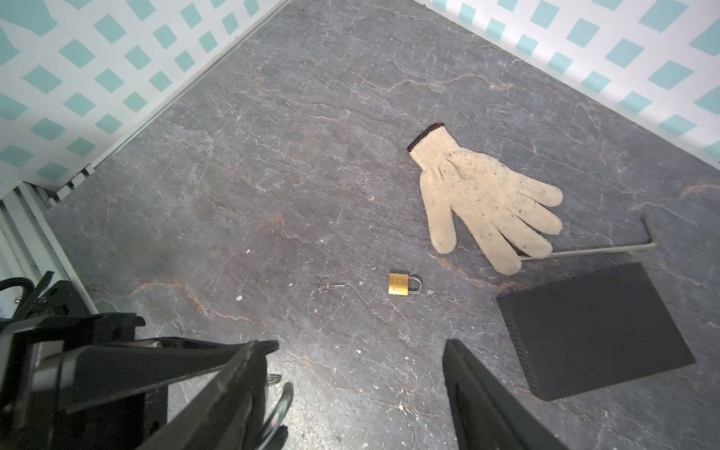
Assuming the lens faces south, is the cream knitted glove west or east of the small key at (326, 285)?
west
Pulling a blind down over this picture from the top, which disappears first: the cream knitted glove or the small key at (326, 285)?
the cream knitted glove
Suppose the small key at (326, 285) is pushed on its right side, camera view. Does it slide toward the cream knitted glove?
no
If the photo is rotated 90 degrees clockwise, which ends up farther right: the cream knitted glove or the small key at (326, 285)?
the cream knitted glove
